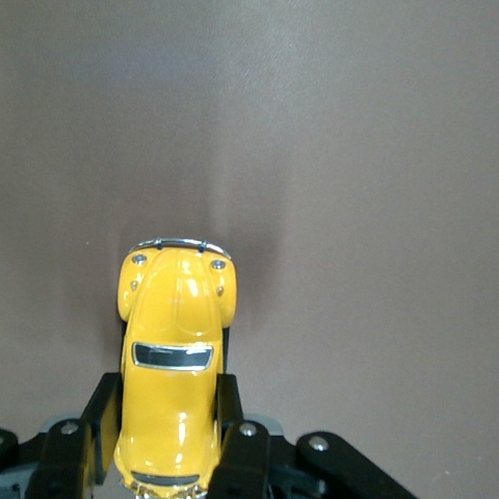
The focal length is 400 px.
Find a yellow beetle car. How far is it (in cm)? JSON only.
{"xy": [178, 283], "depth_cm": 14.8}
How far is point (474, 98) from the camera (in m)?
0.168
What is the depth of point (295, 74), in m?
0.164
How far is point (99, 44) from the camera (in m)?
0.160
